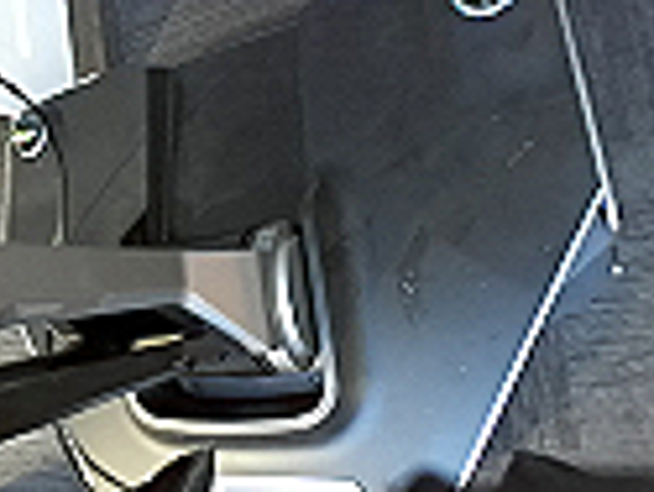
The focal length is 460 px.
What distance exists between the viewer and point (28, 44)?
0.77 m

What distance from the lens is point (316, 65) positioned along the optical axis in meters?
0.46

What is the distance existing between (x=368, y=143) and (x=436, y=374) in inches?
8.34

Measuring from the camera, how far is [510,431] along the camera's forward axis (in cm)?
64.6

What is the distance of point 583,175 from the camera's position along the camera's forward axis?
1.237 ft

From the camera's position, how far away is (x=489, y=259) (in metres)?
0.39

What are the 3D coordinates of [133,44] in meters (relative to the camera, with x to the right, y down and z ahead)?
(-0.374, -0.391, 0.852)

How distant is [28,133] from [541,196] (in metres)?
0.58

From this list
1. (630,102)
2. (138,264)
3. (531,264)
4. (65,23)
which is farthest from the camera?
(65,23)

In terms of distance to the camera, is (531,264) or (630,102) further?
(630,102)

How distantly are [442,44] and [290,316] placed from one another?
11.09 inches

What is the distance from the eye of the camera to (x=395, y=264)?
0.41 metres

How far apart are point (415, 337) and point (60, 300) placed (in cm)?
28.7

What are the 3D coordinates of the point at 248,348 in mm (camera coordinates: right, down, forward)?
(-56, 72, 318)

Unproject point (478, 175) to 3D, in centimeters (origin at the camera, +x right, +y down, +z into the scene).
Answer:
(12.6, -5.9, 39.9)

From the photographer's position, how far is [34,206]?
545 millimetres

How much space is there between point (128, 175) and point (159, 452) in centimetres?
30.4

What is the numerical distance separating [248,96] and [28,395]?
16.71 inches

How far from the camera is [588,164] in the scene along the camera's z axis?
1.236 ft

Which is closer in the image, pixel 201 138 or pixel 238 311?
pixel 238 311

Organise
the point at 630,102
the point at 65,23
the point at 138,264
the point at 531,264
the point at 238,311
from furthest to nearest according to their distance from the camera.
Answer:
the point at 65,23
the point at 630,102
the point at 531,264
the point at 238,311
the point at 138,264

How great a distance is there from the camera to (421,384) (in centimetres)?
38.5

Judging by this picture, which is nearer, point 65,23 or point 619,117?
point 619,117
